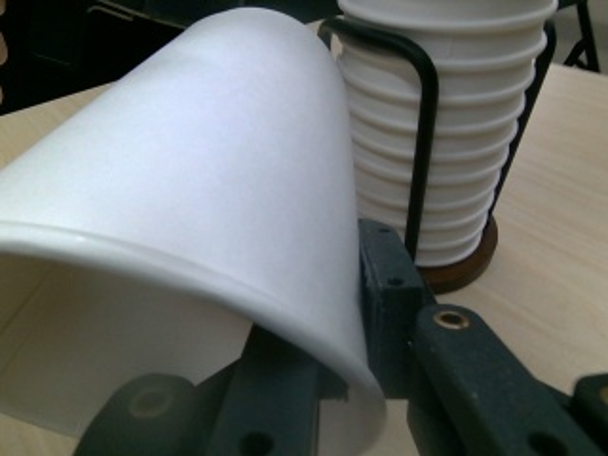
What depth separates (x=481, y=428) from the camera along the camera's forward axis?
4.9 centimetres

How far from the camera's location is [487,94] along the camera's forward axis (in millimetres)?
160

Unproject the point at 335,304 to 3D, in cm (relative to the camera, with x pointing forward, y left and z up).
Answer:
(7.3, -0.6, -1.4)

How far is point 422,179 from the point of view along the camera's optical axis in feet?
0.583

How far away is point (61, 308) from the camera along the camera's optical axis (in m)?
0.120

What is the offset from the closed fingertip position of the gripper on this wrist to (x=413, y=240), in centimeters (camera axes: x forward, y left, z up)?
(9.0, -4.3, 0.2)

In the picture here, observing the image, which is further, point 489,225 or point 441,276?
point 489,225

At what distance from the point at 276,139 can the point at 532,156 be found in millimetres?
306

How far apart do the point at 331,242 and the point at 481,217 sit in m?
0.161

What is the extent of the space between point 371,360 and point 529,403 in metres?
0.032

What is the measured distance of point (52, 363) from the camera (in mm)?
114

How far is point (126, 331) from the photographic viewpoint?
13.2 centimetres

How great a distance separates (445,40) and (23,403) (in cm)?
17.1

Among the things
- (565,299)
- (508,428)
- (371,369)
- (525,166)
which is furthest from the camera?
(525,166)

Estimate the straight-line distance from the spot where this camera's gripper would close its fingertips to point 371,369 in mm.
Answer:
38

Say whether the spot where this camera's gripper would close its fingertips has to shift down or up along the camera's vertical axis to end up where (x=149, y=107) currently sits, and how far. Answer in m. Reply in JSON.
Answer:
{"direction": "up", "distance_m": 0.031}

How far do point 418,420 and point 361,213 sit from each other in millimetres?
150

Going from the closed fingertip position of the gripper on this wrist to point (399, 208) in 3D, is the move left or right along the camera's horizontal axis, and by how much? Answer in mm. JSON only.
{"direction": "right", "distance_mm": 35}

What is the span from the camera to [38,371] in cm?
11.0

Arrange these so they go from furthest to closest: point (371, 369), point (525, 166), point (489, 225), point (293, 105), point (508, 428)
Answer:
1. point (525, 166)
2. point (489, 225)
3. point (293, 105)
4. point (371, 369)
5. point (508, 428)

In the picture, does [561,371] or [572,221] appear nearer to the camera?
[561,371]

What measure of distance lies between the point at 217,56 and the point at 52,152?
4.9 centimetres

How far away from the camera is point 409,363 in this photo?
0.077 metres

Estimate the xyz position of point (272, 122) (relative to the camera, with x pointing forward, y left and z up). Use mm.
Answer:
(88, 7, 23)

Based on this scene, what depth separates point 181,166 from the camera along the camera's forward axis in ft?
0.220

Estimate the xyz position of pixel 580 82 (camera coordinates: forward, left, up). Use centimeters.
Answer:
(42.7, -29.2, 15.3)

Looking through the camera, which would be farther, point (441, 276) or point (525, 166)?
point (525, 166)
